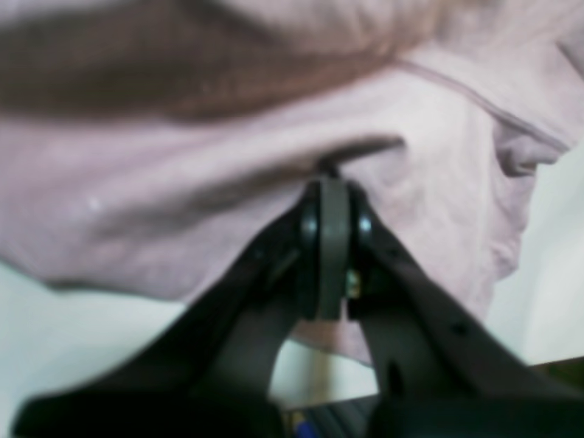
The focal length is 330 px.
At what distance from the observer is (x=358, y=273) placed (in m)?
0.097

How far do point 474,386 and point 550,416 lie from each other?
1.3cm

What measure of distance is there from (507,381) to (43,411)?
0.210 feet

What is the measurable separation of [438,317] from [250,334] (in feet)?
0.130

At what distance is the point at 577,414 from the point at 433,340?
0.024 m

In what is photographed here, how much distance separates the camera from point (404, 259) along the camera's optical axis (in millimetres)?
82

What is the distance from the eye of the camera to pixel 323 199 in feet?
0.332

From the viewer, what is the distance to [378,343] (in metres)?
0.087

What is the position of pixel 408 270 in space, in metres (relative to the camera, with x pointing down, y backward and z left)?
(0.012, -0.077, -0.028)

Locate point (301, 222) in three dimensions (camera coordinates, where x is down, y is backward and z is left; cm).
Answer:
(0.1, -9.6, -0.3)

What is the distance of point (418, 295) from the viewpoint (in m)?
0.068

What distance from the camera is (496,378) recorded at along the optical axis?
4.9cm

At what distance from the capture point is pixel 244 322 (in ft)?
0.226

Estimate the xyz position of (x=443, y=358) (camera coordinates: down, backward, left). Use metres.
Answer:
(0.025, -0.055, -0.027)

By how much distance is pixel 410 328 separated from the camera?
0.221 ft

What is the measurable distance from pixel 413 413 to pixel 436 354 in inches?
0.91

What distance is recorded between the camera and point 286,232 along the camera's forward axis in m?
0.094
